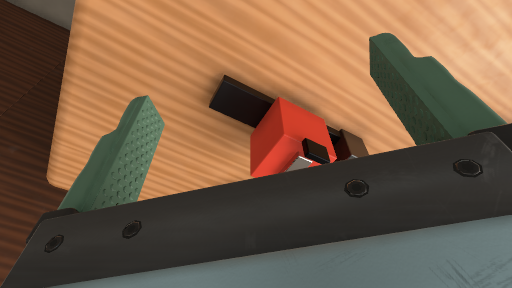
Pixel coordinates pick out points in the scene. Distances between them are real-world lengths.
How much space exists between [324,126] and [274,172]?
0.11m

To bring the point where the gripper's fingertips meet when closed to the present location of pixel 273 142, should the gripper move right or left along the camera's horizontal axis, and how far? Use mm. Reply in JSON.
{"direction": "right", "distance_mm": 23}

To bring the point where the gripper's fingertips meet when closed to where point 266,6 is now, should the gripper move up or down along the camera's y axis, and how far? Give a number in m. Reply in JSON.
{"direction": "up", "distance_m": 0.151}

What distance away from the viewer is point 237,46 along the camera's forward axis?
16.62 inches

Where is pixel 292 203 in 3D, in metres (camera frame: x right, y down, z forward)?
(0.008, 0.012, 0.061)

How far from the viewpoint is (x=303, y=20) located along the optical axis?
0.40 metres

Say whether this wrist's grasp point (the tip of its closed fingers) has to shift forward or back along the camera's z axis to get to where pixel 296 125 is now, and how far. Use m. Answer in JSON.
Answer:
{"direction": "forward", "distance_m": 0.266}

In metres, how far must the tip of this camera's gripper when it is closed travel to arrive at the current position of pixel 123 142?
0.07

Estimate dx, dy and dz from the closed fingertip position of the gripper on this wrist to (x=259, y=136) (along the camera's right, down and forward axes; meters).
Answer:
(0.005, 0.019, 0.309)

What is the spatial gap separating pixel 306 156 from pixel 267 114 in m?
0.12

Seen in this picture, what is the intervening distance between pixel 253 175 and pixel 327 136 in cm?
12.6

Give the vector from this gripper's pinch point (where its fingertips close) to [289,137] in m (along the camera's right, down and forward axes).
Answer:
(0.043, 0.022, 0.235)

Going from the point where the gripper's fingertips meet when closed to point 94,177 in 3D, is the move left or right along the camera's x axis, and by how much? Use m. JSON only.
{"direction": "left", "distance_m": 0.060}

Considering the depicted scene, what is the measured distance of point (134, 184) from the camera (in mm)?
123

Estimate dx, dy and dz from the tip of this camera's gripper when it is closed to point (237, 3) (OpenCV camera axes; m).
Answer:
(-0.025, -0.154, 0.235)

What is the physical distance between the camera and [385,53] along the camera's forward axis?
12.0 centimetres

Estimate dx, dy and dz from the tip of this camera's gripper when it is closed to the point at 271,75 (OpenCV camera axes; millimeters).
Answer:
(23, -75, 303)

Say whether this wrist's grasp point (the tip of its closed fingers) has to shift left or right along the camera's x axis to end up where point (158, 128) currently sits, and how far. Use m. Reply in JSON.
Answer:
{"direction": "left", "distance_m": 0.052}

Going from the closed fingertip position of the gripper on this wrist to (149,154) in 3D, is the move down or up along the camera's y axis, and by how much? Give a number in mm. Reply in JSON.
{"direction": "down", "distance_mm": 35}

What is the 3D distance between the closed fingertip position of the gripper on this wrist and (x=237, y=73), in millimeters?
311
